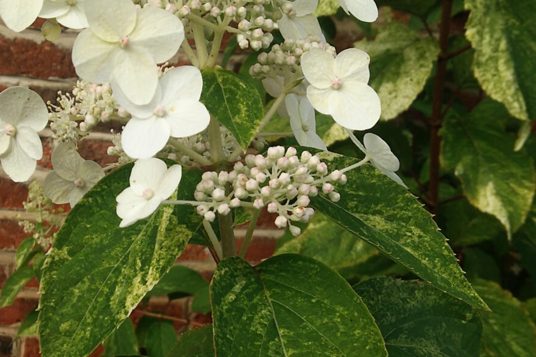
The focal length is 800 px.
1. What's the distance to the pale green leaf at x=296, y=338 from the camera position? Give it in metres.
About 0.319 m.
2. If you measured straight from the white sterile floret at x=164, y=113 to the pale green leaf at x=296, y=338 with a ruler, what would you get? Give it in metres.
Straight line: 0.103 m.
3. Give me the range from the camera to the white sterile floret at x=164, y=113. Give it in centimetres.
Looks like 30.4 cm.
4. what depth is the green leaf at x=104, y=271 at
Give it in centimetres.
Estimated at 31.4 cm.
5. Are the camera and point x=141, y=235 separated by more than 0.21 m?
yes
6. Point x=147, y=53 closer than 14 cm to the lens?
no
